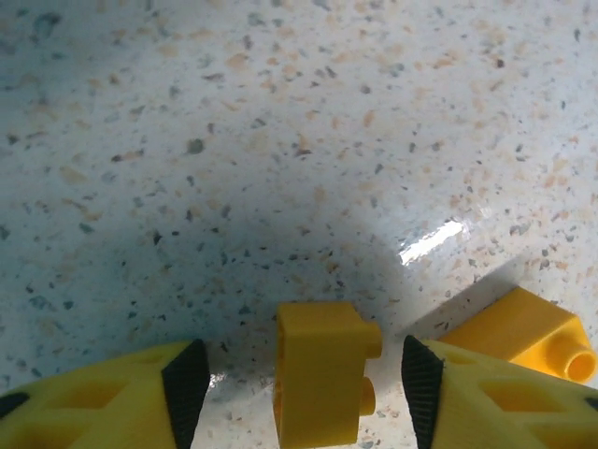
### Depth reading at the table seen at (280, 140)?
Approximately 8.5 centimeters.

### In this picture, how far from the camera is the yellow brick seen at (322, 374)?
Approximately 8.2 centimeters.

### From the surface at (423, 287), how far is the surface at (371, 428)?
Approximately 4.5 centimeters.

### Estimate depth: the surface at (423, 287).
Approximately 9.9 centimeters.

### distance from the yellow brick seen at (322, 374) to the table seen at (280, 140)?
Approximately 5.4 centimeters.

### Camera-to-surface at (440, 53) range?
Approximately 8.7 centimeters.

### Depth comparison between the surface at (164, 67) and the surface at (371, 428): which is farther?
The surface at (371, 428).

